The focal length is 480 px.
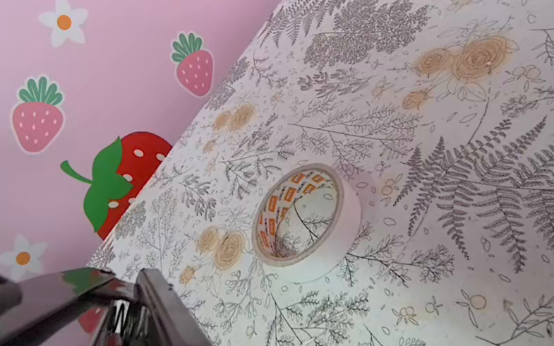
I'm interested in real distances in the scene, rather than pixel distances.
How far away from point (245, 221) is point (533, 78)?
0.26 metres

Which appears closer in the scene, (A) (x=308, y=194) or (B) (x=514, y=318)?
(B) (x=514, y=318)

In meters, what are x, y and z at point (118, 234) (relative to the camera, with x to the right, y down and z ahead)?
(-0.214, 0.075, 0.620)

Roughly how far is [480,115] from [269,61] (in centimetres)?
32.0

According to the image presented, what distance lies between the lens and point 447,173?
1.149 ft

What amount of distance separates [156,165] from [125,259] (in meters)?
0.19

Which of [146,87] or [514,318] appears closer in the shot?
[514,318]

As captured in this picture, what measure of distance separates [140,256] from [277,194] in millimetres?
222

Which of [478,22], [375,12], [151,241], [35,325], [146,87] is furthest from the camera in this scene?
[146,87]

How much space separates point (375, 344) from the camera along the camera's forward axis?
315 millimetres

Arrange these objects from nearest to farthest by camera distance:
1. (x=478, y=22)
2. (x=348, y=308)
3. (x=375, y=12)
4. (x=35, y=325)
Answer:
(x=35, y=325) → (x=348, y=308) → (x=478, y=22) → (x=375, y=12)

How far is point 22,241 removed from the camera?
0.64m

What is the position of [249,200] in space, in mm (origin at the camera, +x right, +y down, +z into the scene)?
(-31, 25, 481)

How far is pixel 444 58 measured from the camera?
1.363 ft

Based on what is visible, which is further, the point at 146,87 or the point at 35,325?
the point at 146,87

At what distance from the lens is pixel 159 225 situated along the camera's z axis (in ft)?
1.86

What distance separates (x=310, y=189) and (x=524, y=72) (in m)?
0.18

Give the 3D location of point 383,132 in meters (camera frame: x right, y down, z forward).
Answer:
(0.087, -0.034, 0.413)

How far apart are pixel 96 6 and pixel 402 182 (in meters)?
0.48

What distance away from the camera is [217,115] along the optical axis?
62.7cm

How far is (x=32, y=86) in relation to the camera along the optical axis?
0.60 m

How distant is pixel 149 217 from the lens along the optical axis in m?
0.59

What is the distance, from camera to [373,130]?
0.42 meters
